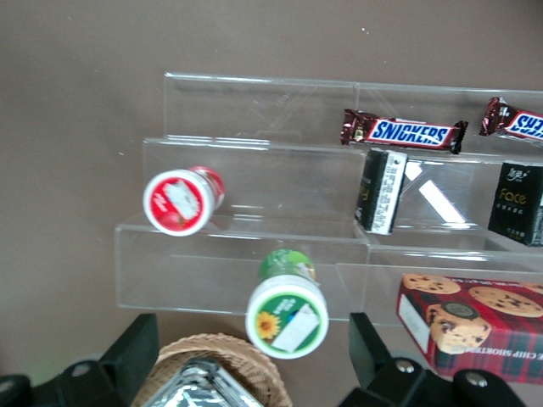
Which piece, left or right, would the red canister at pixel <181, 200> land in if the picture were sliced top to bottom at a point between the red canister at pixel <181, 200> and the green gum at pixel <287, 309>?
Left
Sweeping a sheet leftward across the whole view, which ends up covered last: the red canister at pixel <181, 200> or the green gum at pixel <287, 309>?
The red canister
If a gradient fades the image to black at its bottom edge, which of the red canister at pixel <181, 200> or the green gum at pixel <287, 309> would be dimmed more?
The green gum
